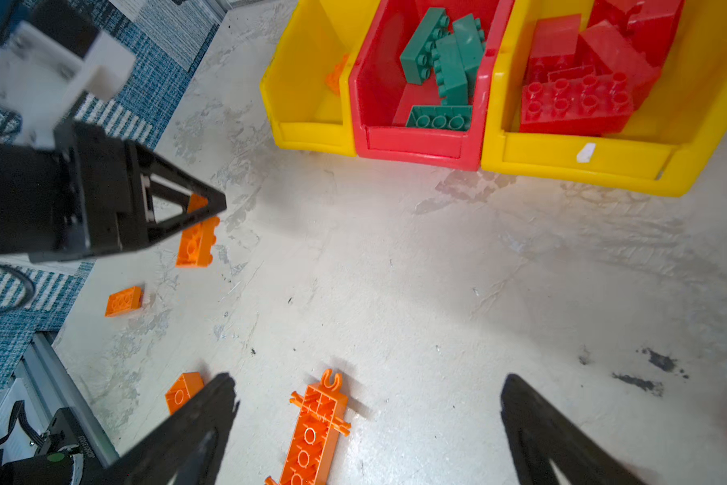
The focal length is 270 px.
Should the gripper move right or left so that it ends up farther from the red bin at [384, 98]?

left

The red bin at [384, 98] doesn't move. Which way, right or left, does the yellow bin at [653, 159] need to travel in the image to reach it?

left

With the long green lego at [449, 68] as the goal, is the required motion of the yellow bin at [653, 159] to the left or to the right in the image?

left

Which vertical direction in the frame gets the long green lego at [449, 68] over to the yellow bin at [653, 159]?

down

